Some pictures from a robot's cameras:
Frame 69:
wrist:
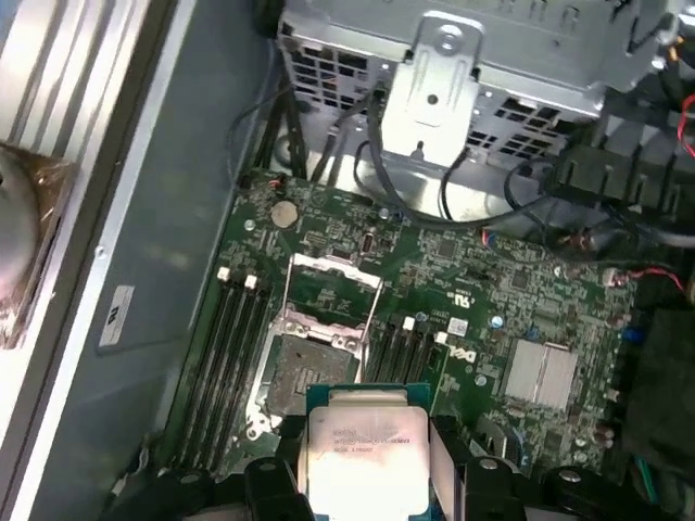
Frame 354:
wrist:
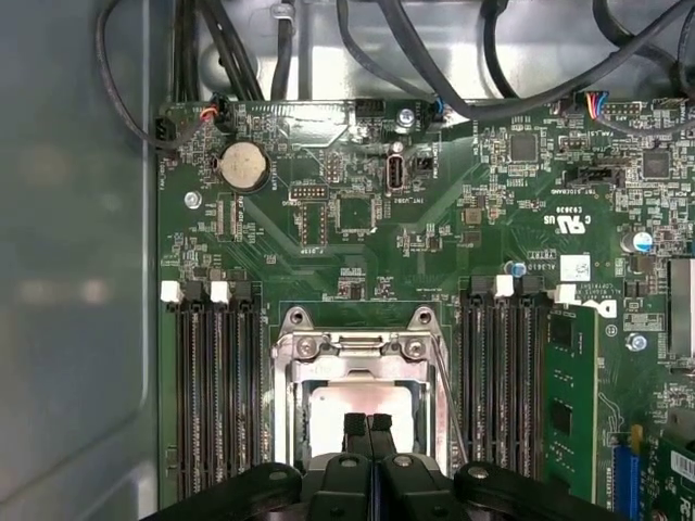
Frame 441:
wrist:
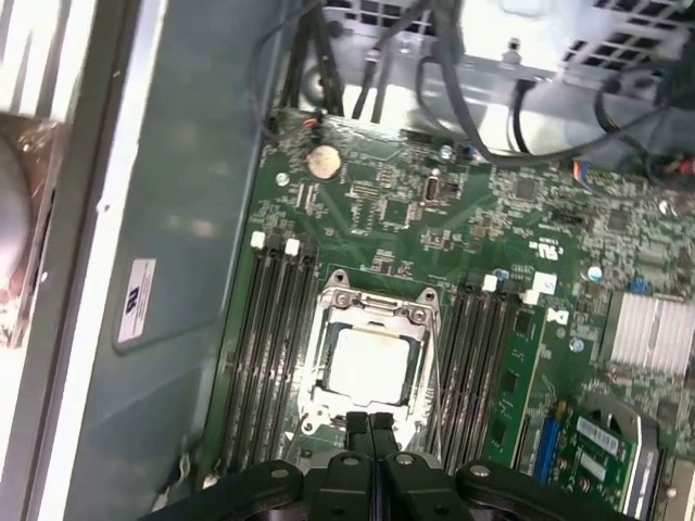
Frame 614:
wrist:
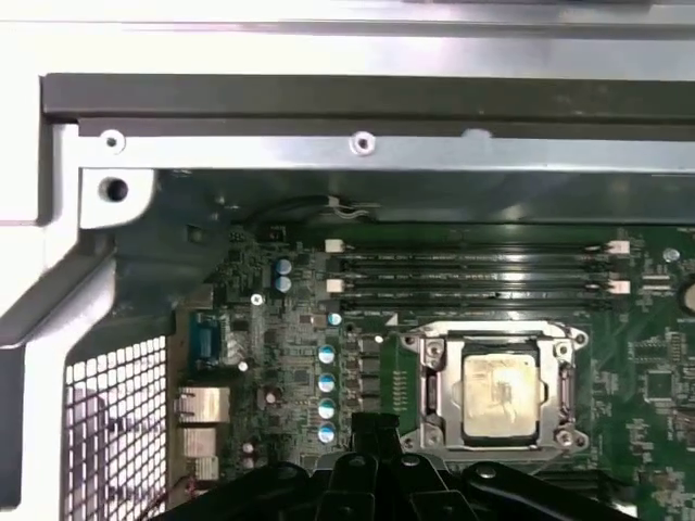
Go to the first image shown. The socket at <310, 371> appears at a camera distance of 31.1cm.
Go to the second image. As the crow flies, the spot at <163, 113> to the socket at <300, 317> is 10.9cm.
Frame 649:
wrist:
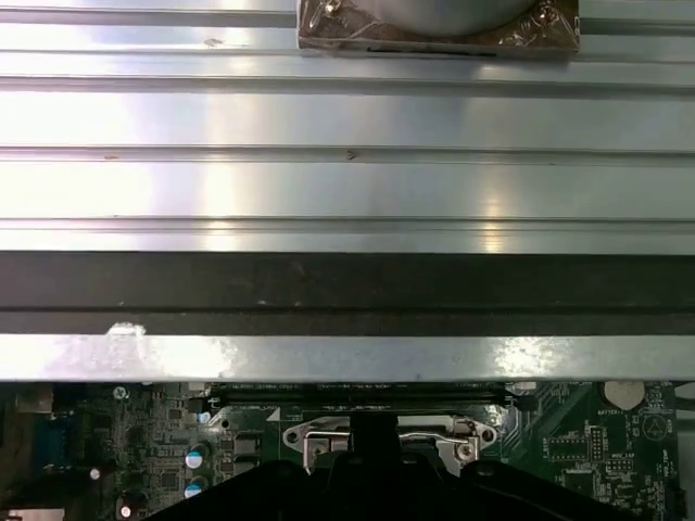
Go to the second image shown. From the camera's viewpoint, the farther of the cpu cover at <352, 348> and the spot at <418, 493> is the cpu cover at <352, 348>.
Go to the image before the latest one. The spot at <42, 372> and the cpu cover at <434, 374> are 17.8cm apart.
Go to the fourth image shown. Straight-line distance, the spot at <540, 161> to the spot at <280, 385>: 18.3cm.
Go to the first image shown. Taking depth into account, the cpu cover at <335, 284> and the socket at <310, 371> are 6.4cm apart.
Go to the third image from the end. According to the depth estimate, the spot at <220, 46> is 18.0cm from the camera.
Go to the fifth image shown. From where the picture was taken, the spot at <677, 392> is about 22.7cm away.
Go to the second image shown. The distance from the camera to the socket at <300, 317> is 19.0cm.
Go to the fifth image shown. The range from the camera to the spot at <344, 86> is 24.3cm.
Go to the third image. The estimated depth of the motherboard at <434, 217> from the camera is 26.1cm.
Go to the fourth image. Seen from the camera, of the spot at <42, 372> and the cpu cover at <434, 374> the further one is the cpu cover at <434, 374>.
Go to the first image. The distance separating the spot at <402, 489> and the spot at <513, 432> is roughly 18.8cm.
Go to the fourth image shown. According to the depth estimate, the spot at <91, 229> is 8.9cm from the camera.
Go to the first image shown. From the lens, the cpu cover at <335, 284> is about 31.8cm away.
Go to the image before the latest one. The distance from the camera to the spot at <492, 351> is 22.7cm.
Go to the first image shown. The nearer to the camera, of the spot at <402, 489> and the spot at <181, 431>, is the spot at <402, 489>.
